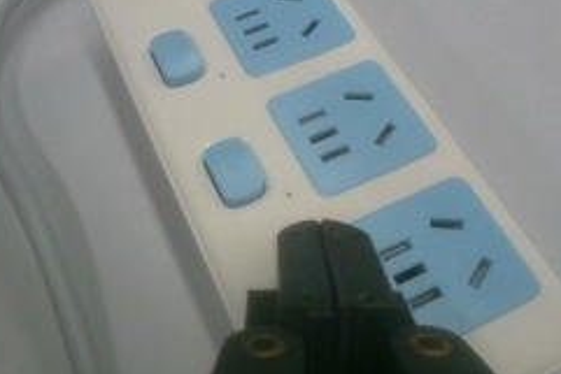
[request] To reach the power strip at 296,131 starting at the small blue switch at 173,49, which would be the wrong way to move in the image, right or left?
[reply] left
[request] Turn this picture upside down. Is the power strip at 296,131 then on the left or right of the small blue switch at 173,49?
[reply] left
